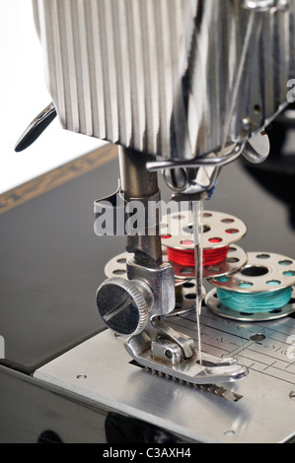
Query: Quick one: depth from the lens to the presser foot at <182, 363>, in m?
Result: 0.339 metres
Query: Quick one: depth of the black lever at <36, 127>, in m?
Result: 0.335 metres
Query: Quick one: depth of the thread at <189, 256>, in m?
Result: 0.365 metres
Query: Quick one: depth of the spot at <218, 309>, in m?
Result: 0.363 metres
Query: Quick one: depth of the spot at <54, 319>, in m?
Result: 0.365 metres
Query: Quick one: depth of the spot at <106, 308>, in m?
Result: 0.337 metres
